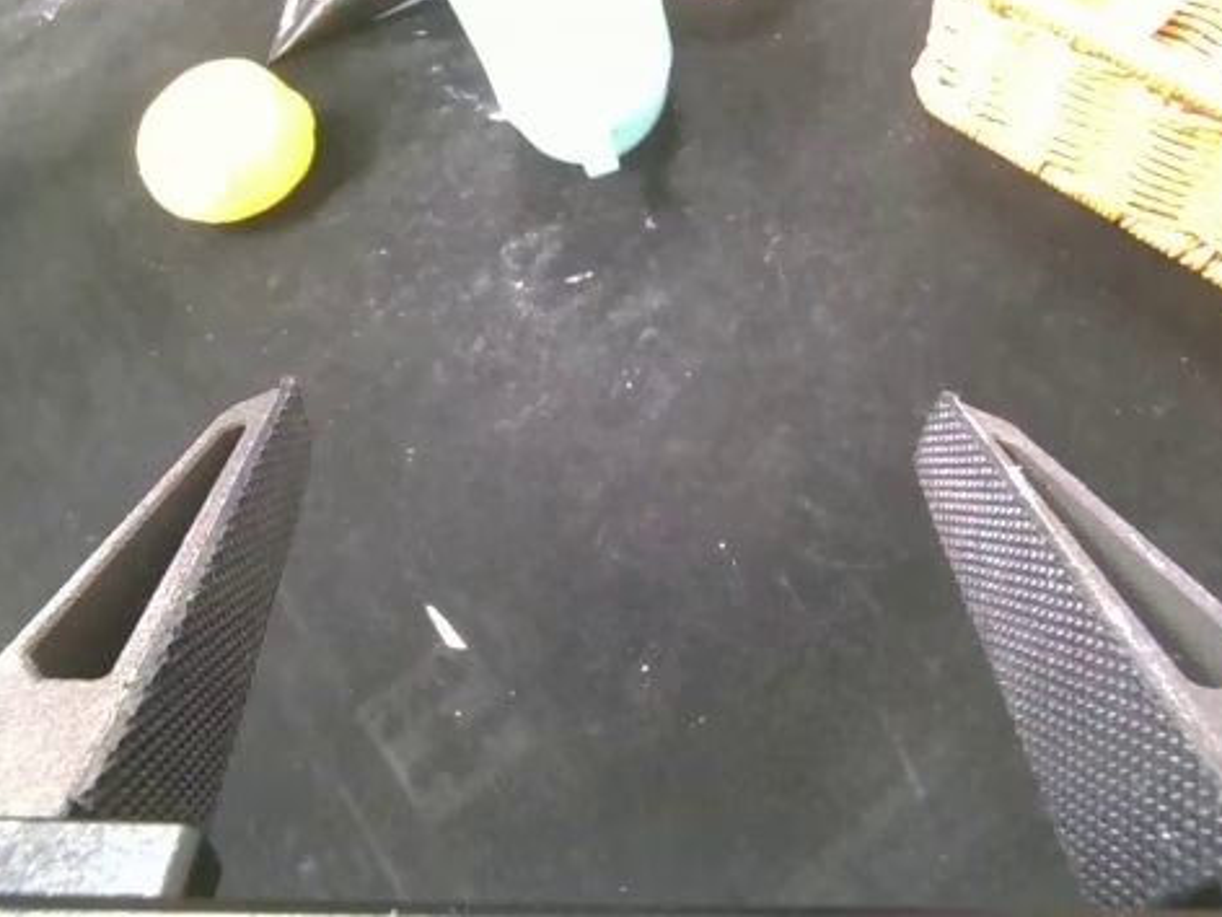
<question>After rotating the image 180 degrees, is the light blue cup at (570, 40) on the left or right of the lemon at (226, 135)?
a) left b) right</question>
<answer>a) left</answer>
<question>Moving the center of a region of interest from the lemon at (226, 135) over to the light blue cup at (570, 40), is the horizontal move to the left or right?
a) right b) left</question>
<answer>a) right</answer>
